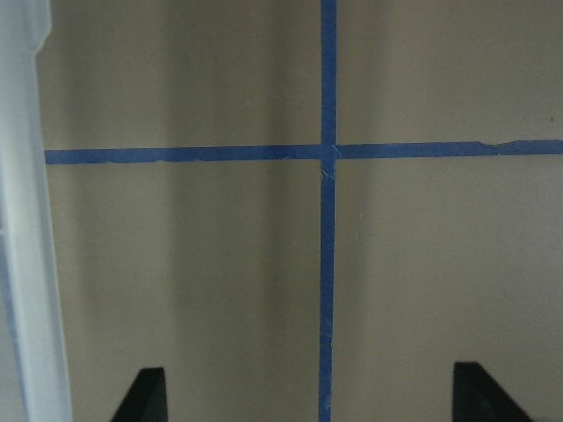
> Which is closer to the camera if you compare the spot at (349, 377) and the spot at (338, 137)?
The spot at (338, 137)
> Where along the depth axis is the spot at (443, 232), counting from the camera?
33.3 cm
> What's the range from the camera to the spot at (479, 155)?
31.9 cm
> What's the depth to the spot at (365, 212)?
32.8 cm
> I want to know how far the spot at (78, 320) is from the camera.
34.4 cm
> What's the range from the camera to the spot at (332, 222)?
32.9 cm
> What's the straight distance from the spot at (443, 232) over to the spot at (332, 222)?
7.9 cm
